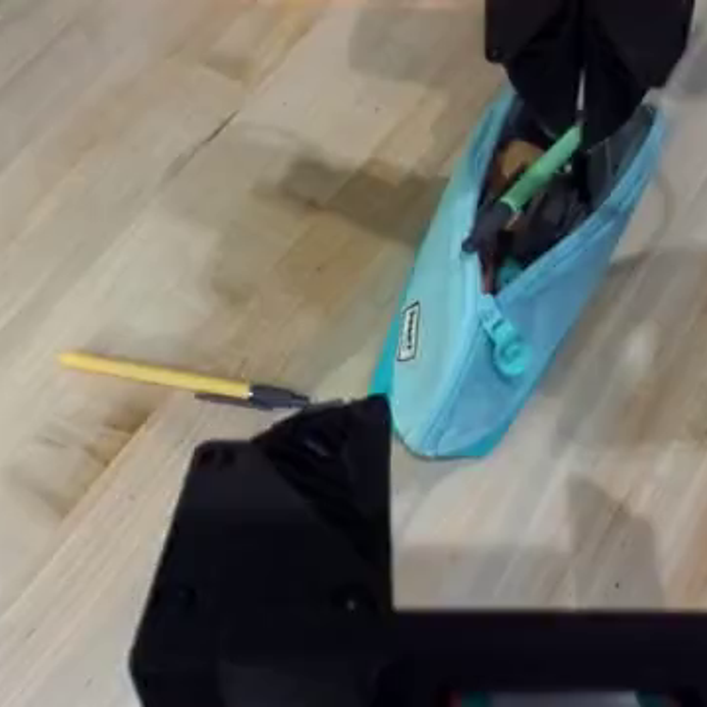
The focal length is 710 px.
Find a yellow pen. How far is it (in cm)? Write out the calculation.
Pixel: (154, 374)
Endpoints: (61, 360), (308, 405)
Size in pixels = √((308 − 61)² + (405 − 360)²) = 251 px
Physical size ≈ 14.5 cm
Distance from the camera = focal length × physical size ÷ size in pixels = 710 × 14.5 ÷ 251 = 41.0 cm
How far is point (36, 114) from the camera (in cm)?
46.9
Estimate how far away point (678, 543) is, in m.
0.396
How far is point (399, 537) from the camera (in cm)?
39.2
